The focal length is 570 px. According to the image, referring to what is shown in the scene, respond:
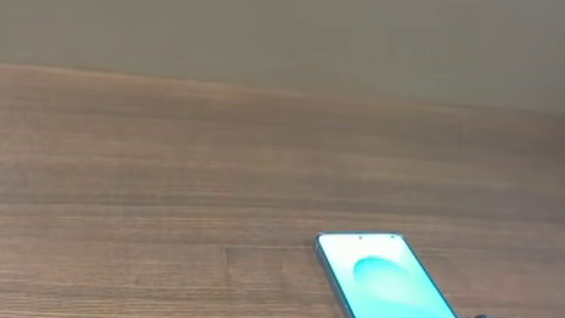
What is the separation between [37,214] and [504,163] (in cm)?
45.4

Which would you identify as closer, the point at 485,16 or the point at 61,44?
the point at 61,44

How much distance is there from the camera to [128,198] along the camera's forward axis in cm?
41.5

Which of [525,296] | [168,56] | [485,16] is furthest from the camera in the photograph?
[485,16]

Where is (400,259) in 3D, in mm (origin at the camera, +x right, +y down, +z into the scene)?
(80, 70, 409)

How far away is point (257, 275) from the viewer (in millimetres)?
375

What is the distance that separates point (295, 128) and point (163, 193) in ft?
0.607

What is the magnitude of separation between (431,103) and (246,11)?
0.840 ft

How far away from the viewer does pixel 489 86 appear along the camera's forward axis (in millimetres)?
714

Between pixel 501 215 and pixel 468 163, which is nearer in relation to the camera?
pixel 501 215

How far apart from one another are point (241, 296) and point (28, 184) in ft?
0.594

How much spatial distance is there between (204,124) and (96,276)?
229 millimetres

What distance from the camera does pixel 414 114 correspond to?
66.4 centimetres

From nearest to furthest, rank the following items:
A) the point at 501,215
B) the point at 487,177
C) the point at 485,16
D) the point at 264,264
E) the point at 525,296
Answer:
1. the point at 264,264
2. the point at 525,296
3. the point at 501,215
4. the point at 487,177
5. the point at 485,16

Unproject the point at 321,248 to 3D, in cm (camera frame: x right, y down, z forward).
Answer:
(2.6, 6.3, 40.5)

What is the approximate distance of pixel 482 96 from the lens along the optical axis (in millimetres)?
720

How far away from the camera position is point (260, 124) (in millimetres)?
564

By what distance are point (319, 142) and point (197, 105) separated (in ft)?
0.421

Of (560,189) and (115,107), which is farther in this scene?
(560,189)

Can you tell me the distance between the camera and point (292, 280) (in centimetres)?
37.8

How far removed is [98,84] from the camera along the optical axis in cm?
56.8

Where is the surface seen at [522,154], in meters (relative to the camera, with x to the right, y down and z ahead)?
(0.250, -0.005, 0.628)

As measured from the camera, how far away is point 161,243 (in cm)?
37.9
